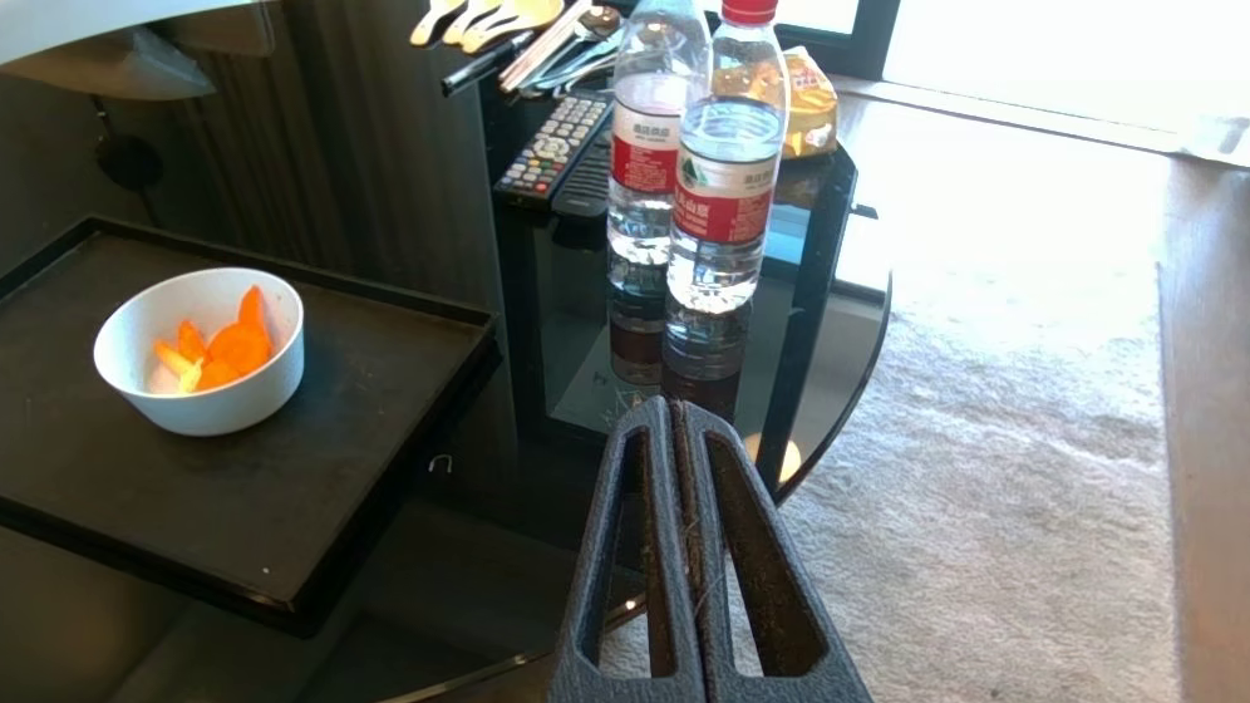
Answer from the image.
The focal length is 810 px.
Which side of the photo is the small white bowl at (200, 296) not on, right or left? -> right
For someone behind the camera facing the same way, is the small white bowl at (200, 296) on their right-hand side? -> no
